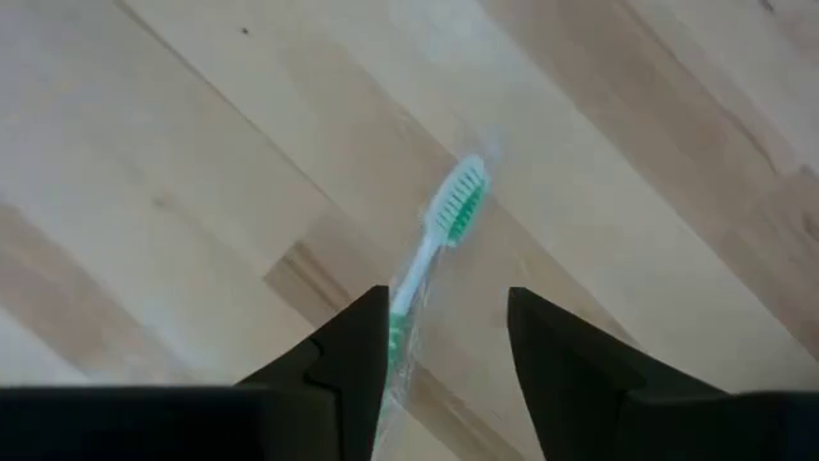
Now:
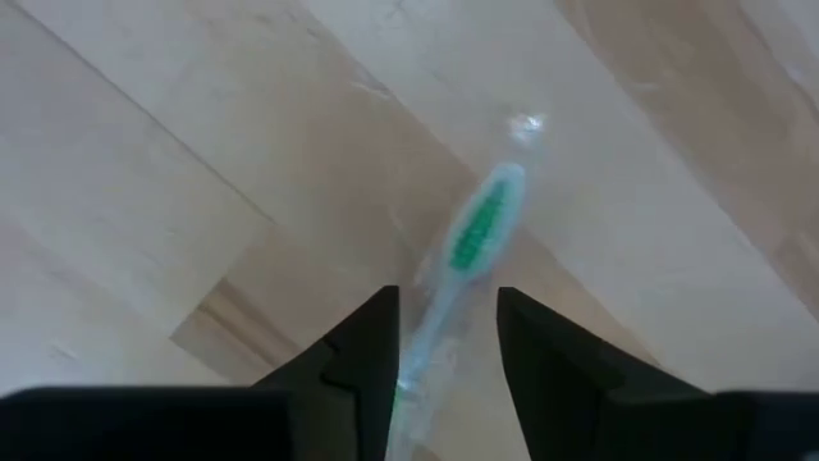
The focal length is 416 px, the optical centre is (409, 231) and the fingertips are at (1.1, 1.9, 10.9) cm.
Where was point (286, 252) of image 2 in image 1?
[339, 224]
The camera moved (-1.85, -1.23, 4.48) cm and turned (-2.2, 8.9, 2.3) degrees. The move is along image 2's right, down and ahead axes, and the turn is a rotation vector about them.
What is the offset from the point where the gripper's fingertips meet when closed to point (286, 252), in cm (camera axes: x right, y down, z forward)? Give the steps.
In image 1: (339, 224)
Lens distortion: small
Corrected for the turn = (339, 224) rotated by (2.2, -8.9, -2.3) degrees = (270, 212)
Shift in y = 212 - 252 = -40 px
Pixels from centre = 212 - 231 = -19 px
Depth = (focal length × move down - pixels from centre × move ahead) / shift = (416 × (-1.23) - (-19) × 4.48) / (-40) = (-511.68 - (-85.12)) / (-40) = -426.56 / (-40) = 10.7 cm
Right of the camera = (x - centre x) × depth / focal length = (286 - 409) × 10.7 / 416 = -3.2 cm
Down from the camera = (y - centre y) × depth / focal length = (252 - 231) × 10.7 / 416 = 0.5 cm
Offset = (right, down, depth) - fingertips = (-3.2, 0.5, 10.7) - (1.1, 1.9, 10.9) = (-4.3, -1.4, -0.2) cm
Would closing now pinch that exact spot? maybe
